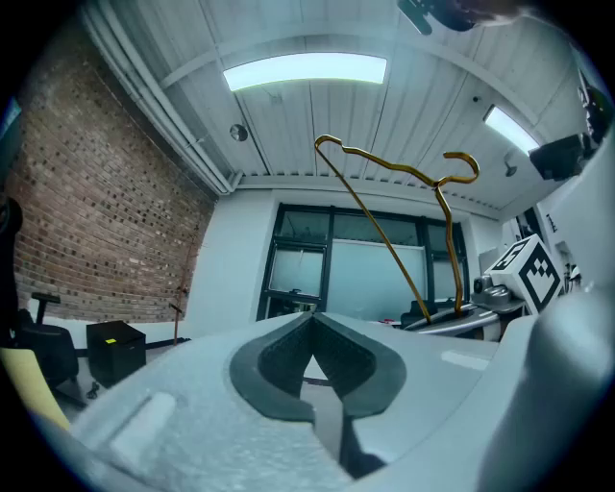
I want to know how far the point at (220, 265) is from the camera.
~1.89 m
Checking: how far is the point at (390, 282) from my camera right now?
~1.88 m
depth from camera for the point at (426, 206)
~1.84 m
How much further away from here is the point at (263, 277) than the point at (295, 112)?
~0.82 m
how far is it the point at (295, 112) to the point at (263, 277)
~2.09 m
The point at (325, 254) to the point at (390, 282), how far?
~1.04 m
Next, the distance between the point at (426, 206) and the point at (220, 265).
~3.21 m
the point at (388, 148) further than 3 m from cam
no
